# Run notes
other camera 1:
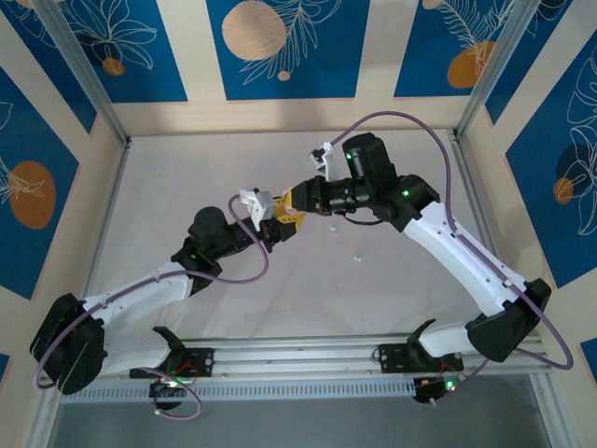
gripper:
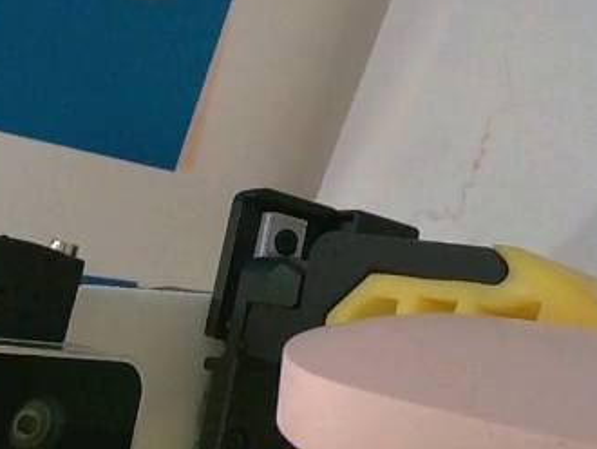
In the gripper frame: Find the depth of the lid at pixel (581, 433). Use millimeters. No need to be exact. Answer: 51 mm
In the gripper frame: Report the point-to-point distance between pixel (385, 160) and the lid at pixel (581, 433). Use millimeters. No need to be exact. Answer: 597 mm
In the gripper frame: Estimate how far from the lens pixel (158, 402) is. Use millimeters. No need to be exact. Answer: 149 mm
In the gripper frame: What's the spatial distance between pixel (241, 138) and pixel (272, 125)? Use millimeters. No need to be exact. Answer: 35 mm
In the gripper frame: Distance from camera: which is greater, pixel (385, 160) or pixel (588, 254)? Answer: pixel (385, 160)
